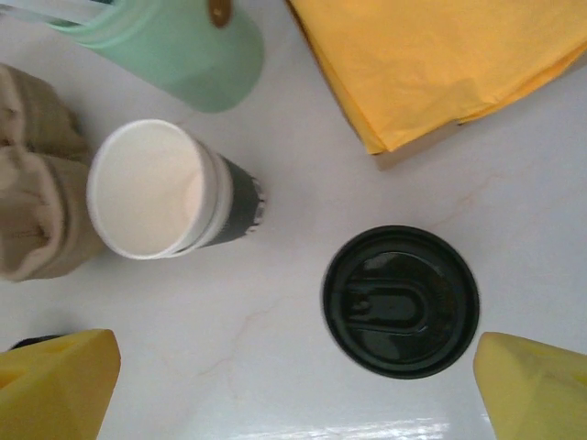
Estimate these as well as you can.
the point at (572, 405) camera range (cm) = 6.3
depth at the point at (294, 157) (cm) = 33.1
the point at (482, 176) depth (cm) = 28.0
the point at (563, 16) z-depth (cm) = 22.6
